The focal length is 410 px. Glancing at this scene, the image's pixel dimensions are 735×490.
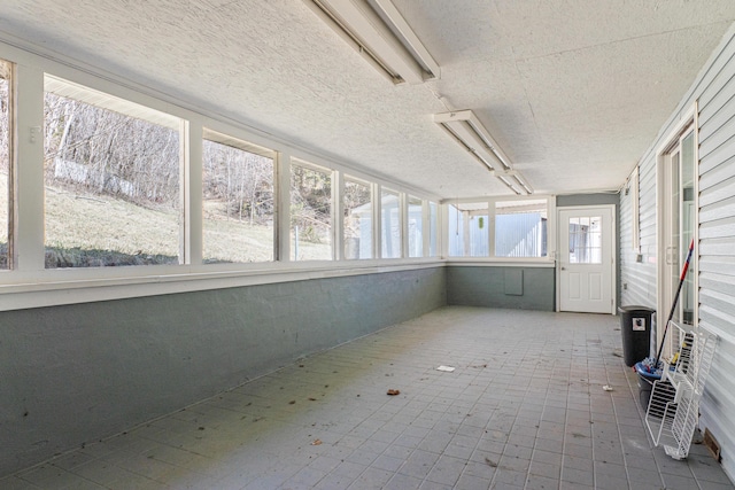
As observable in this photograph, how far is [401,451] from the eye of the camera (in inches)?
99.6

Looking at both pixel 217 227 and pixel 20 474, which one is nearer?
pixel 20 474

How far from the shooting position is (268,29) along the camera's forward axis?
2232 millimetres

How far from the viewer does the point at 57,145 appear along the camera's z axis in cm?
260

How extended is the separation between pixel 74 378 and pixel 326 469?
5.53 ft

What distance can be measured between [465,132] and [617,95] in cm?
123

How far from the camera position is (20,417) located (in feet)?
7.58

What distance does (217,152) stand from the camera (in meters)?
3.76

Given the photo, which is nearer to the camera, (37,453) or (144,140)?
(37,453)

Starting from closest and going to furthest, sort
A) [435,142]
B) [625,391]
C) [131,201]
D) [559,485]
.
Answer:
[559,485]
[131,201]
[625,391]
[435,142]

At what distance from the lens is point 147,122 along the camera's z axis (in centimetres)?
318

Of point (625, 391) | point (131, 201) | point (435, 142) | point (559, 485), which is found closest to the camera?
point (559, 485)

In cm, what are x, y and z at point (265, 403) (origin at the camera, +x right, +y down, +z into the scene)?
(-83, 129, 333)

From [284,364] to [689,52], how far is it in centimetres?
418

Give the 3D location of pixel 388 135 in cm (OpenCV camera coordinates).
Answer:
(22, -115, 430)

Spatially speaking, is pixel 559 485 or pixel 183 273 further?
pixel 183 273

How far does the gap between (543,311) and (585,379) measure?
15.1 ft

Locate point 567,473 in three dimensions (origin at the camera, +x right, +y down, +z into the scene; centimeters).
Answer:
(112, 127, 227)

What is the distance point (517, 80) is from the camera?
9.54ft

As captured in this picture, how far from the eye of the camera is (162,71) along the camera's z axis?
2777 millimetres

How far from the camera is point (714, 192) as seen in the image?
2473 millimetres

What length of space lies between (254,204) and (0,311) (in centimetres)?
225

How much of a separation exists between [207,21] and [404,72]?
115 centimetres
